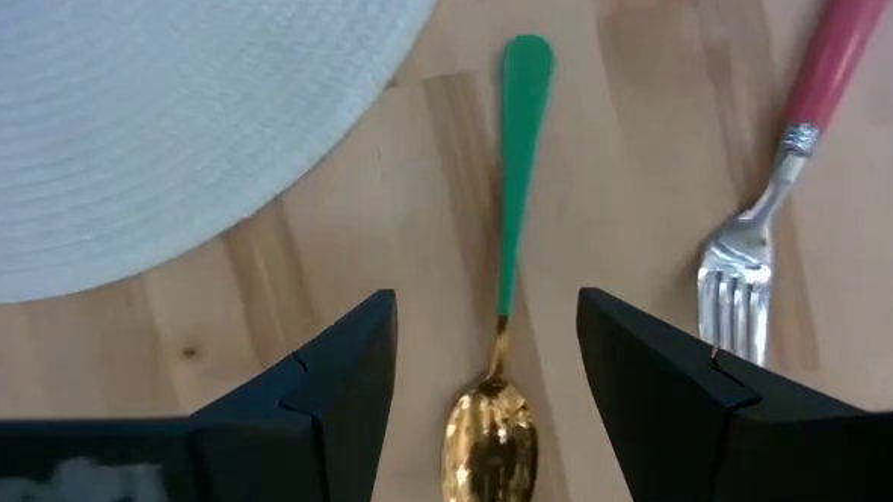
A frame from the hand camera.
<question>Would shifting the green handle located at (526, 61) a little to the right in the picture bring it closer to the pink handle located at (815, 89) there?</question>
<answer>yes</answer>
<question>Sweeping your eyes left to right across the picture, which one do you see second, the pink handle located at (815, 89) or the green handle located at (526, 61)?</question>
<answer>the pink handle</answer>
